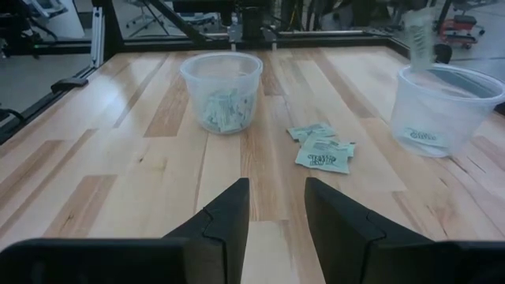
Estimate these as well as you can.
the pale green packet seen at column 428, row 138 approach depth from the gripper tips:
18.9 cm
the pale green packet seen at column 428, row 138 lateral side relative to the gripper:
Right
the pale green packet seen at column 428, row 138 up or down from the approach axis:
Down
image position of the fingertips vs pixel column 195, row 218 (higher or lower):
Higher
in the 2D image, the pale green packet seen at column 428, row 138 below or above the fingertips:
Above
